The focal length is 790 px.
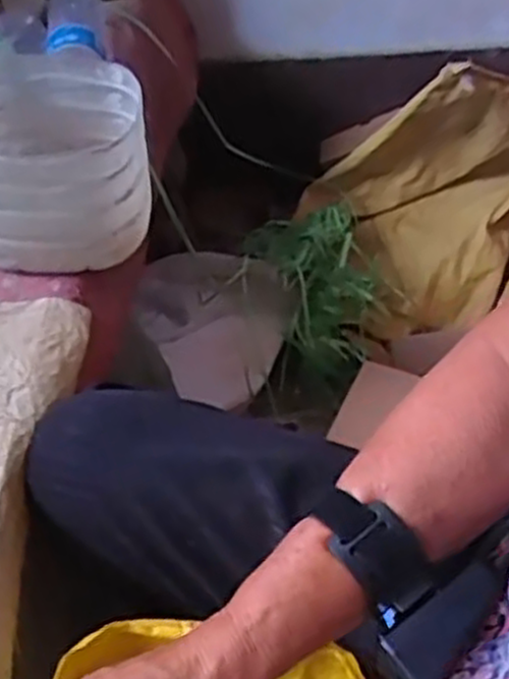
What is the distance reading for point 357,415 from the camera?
851 millimetres

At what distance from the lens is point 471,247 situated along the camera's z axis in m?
1.181

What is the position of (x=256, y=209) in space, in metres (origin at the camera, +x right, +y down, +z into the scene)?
(0.003, -0.248, 1.533)

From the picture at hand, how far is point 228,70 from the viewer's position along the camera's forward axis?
1286 mm

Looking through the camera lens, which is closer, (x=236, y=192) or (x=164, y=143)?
(x=164, y=143)

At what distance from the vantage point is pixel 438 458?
388mm

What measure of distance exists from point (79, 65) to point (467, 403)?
487mm

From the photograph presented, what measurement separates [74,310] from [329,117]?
3.115 feet

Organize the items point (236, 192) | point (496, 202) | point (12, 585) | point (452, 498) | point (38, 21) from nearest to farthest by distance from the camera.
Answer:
point (452, 498), point (12, 585), point (38, 21), point (496, 202), point (236, 192)

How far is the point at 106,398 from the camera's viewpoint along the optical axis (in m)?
0.537

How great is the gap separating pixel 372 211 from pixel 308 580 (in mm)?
939

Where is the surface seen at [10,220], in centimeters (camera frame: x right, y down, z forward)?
(-19.2, -9.3, 62.9)

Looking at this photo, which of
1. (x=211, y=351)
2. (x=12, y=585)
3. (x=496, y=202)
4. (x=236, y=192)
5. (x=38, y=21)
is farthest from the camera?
(x=236, y=192)

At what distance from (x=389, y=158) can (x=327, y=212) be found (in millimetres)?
142

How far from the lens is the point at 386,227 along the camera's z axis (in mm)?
1258

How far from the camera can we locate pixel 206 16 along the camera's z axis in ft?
3.917

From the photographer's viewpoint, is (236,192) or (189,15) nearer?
(189,15)

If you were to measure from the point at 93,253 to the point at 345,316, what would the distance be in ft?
1.830

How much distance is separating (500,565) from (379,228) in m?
0.871

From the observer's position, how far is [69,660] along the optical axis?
421mm

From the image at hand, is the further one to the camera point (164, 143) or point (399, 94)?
point (399, 94)

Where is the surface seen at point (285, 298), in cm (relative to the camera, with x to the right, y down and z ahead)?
(4.5, -5.8, 114.4)

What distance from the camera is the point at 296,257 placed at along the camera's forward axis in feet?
3.768
